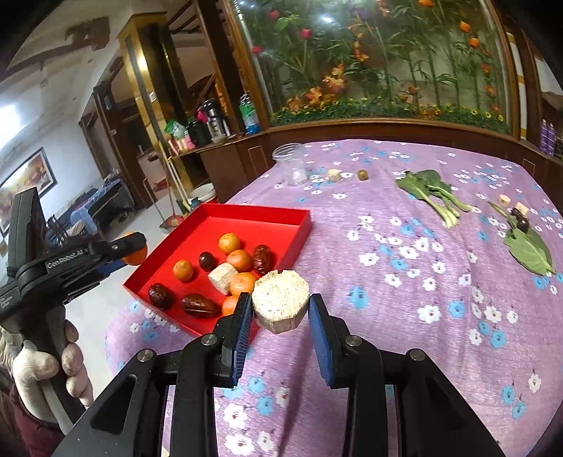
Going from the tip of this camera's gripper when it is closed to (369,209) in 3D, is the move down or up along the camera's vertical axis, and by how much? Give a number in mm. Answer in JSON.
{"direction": "up", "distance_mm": 94}

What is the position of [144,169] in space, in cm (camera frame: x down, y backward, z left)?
(-145.8, -355.7, 267.5)

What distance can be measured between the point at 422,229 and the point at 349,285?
5.94 inches

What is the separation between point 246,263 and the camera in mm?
292

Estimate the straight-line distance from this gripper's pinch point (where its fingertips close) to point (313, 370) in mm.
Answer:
101

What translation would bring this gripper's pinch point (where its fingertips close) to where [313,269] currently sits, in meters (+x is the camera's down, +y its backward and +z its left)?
(-0.001, -0.150, -0.045)

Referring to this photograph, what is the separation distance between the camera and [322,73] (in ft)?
3.417

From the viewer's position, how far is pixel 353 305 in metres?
0.221

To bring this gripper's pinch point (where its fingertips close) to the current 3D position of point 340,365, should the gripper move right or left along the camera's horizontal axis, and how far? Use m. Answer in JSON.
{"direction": "right", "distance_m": 0.022}

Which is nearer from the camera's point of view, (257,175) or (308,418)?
(308,418)

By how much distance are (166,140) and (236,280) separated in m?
2.147

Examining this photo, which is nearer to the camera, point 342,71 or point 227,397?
point 227,397

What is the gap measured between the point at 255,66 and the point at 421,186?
148.4 cm

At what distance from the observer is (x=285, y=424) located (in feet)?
0.445

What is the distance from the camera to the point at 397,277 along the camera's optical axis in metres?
0.231

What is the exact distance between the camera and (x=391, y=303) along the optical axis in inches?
8.17

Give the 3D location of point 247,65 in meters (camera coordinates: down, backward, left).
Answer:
(-1.246, -1.129, 0.213)

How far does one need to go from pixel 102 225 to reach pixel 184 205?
213.6 centimetres

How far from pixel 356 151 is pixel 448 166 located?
0.917 ft

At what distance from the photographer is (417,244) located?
0.259 metres

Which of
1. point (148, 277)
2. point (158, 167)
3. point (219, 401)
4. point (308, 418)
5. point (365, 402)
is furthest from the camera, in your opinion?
point (158, 167)

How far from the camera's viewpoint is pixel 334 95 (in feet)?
3.659

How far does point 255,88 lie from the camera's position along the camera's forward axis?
4.072 feet

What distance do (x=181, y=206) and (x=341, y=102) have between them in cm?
195.3

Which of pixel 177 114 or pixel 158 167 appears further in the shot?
pixel 158 167

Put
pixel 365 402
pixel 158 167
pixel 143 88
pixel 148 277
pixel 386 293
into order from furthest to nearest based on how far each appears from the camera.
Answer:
pixel 158 167 > pixel 143 88 > pixel 148 277 > pixel 386 293 > pixel 365 402

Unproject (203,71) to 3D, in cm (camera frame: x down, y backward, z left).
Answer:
(-176.3, -160.3, 77.2)
